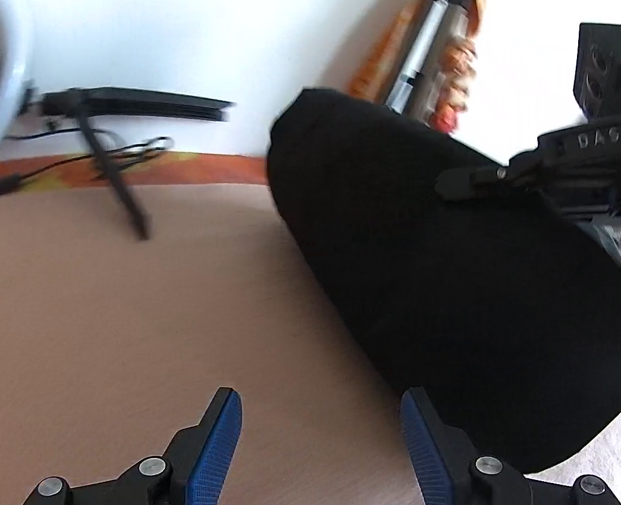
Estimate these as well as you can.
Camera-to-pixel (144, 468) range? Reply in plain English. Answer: Pixel (144, 468) sits about 7.0 centimetres away.
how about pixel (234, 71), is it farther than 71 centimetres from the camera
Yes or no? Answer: No.
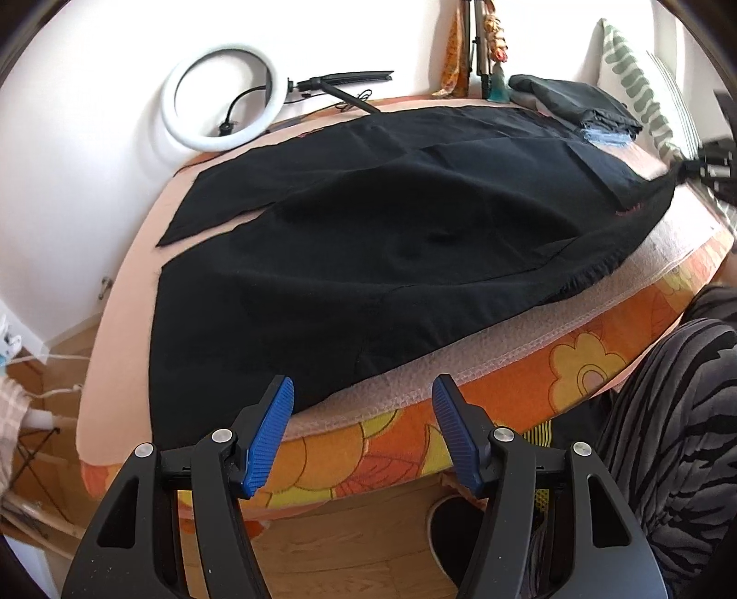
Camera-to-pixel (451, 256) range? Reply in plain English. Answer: Pixel (451, 256) sits about 17.7 centimetres away.
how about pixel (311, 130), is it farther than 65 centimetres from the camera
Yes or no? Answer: No.
